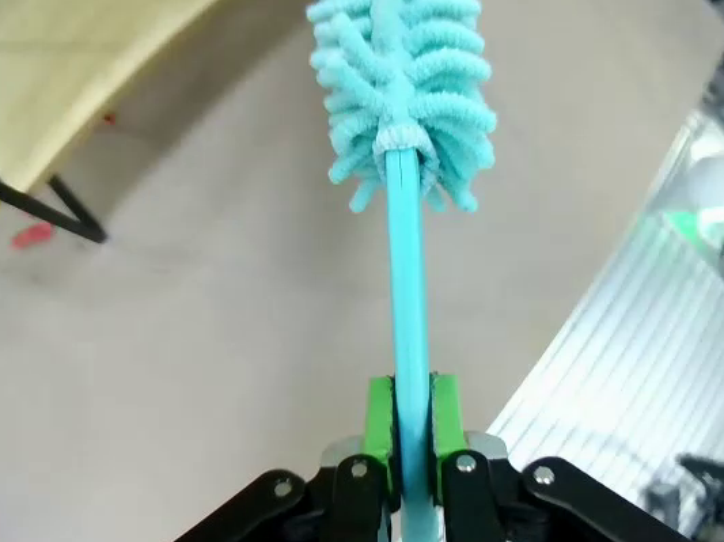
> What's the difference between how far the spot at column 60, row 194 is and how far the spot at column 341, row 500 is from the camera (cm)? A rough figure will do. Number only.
33
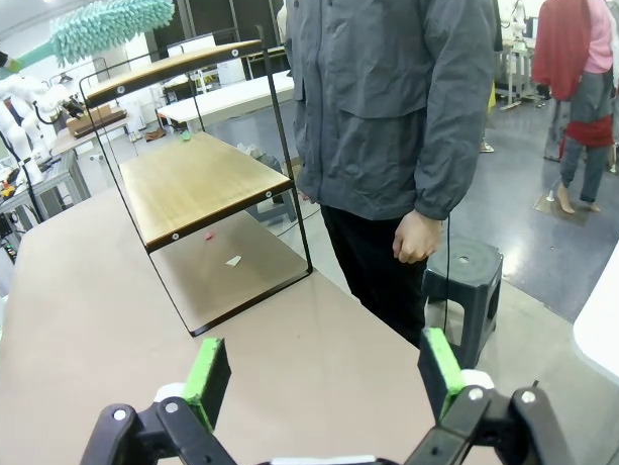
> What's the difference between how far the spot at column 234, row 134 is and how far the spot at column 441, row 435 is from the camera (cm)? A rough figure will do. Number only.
408
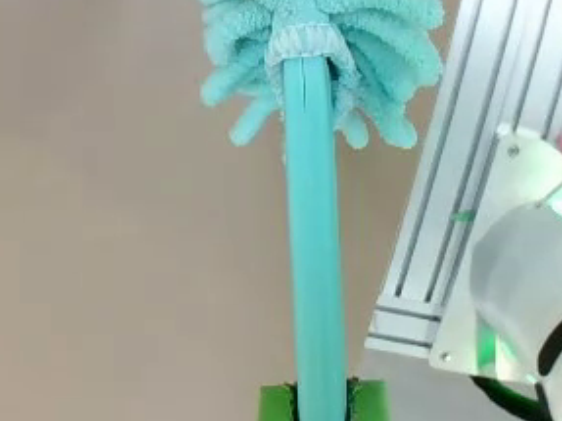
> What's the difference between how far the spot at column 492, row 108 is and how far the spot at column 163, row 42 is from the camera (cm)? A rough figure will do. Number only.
15
